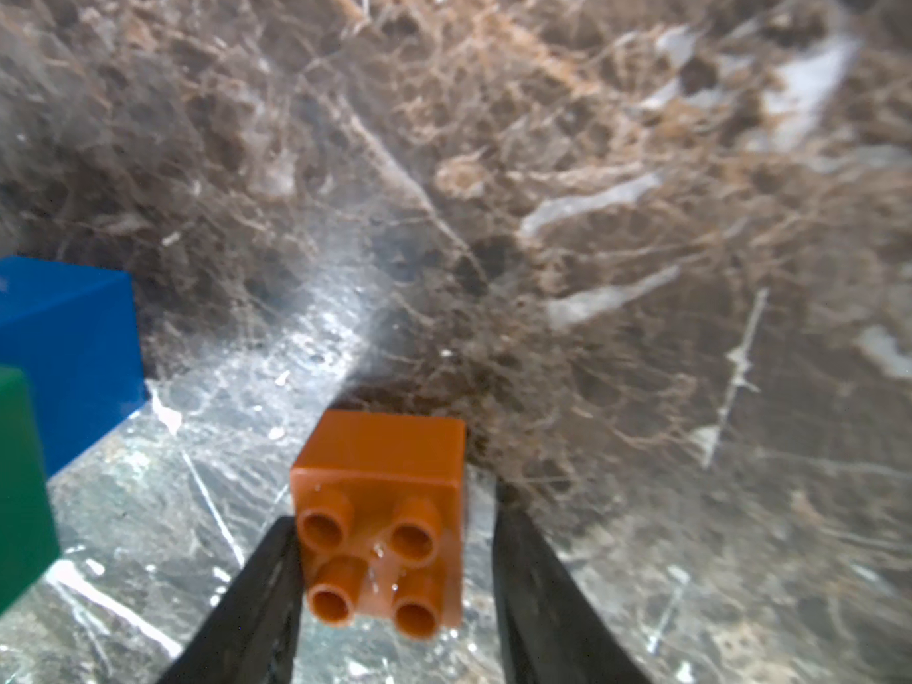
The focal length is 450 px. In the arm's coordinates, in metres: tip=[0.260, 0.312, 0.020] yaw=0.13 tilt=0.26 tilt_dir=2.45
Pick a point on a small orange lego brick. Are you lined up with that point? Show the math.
Small orange lego brick: pixel (381, 509)
Where the gripper would land: (405, 538)
Offset right in the picture ≈ -0.003 m
Offset up in the picture ≈ 0.016 m
Picture right, in the arm's axes = (cos(yaw), sin(yaw)) = (cos(0.13), sin(0.13)) = (0.992, 0.130)
Picture up, in the arm's axes = (-sin(yaw), cos(yaw)) = (-0.130, 0.992)
Move = offset right × picture right + offset up × picture up = -0.003 × (0.992, 0.130) + 0.016 × (-0.130, 0.992) = (-0.005, 0.015) m
Goal = tip + move = (0.260, 0.312) + (-0.005, 0.015) = (0.255, 0.327) m
Length of the move = √((-0.005)² + 0.015²) = 0.016 m
Lined up (within 0.02 m)? 0.016 < 0.02, so yes
